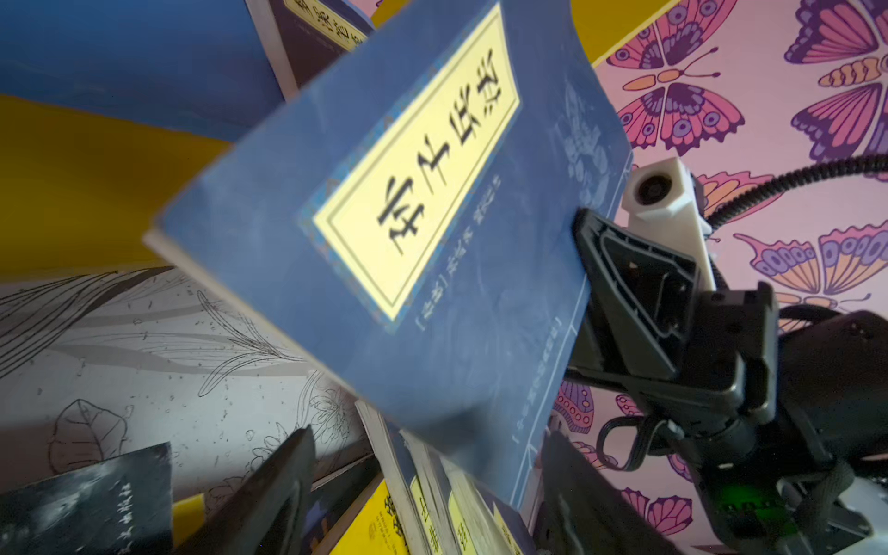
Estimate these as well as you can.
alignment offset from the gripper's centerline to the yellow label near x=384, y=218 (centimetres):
left: 1; up: 7
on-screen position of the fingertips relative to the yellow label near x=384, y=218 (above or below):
below
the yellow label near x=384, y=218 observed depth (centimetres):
7
